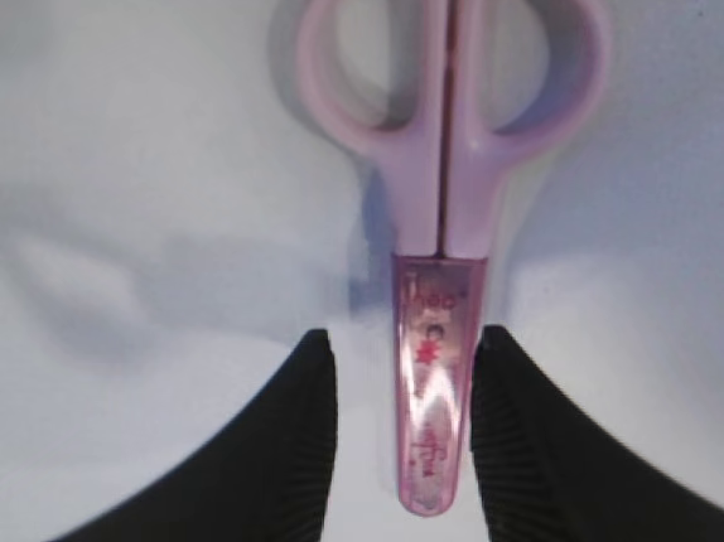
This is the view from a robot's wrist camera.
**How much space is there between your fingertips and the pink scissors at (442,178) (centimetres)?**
3.4 cm

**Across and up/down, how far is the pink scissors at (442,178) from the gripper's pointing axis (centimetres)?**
0.8 cm right, 3.2 cm up

